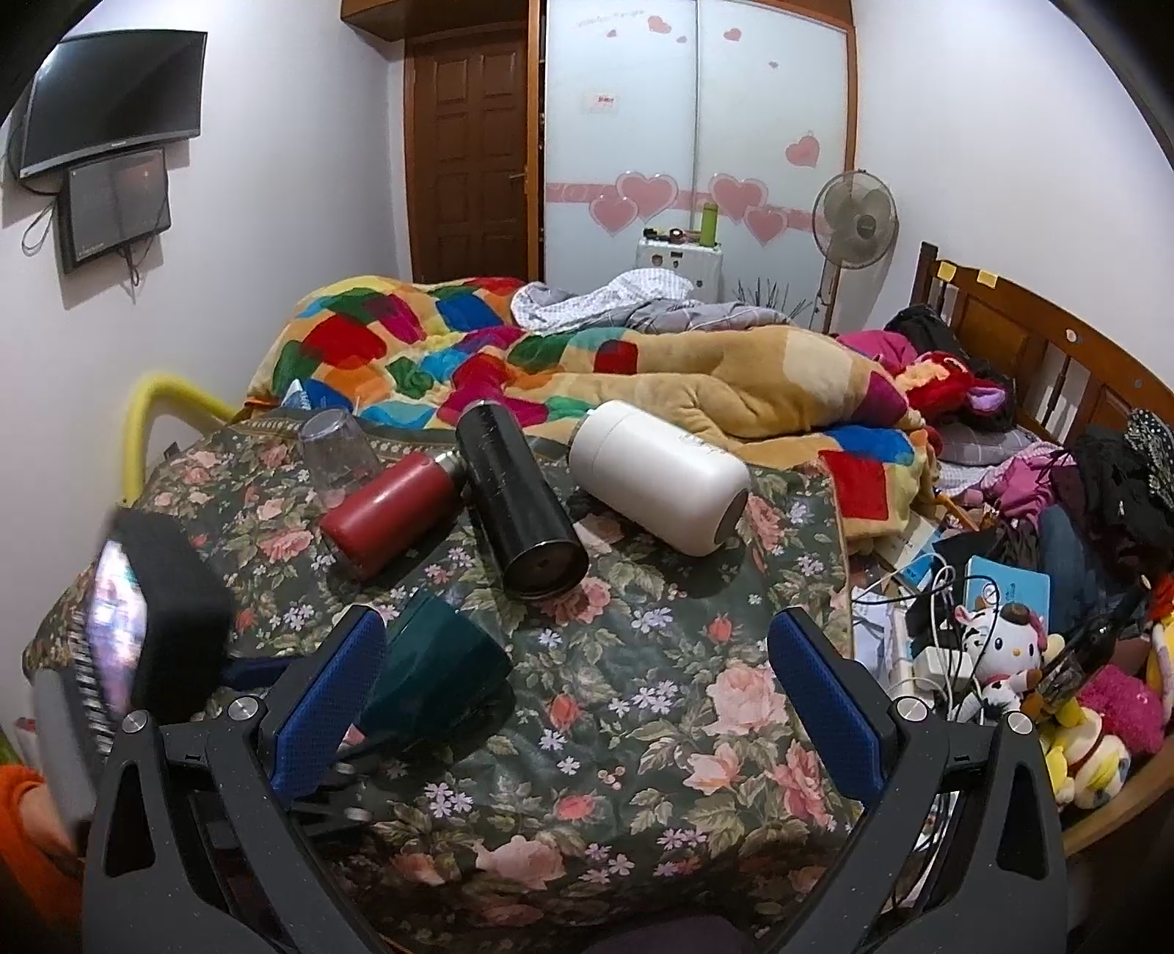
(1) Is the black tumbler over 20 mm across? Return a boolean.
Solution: True
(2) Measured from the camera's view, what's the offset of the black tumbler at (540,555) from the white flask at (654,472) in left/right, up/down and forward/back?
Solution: Left 78 mm, then down 54 mm, then back 33 mm.
